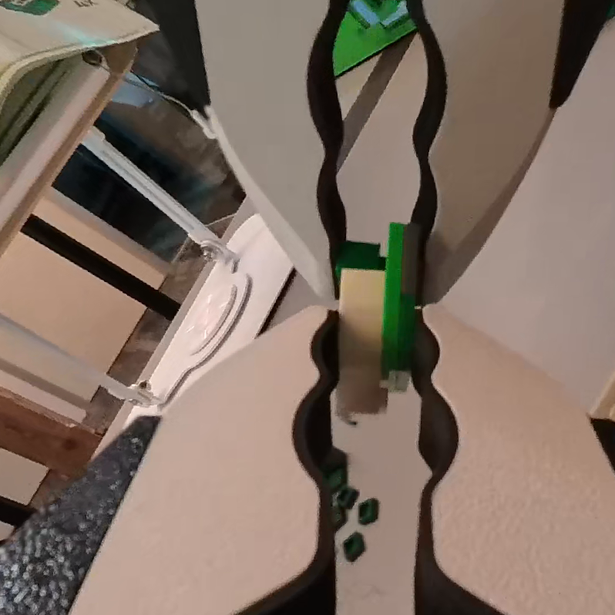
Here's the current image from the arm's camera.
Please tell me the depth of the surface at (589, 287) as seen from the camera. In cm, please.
Around 20.2cm
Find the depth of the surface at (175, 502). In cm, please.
Around 8.0cm
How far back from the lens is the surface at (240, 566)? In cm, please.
Around 7.1cm
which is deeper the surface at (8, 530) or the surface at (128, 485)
The surface at (8, 530)
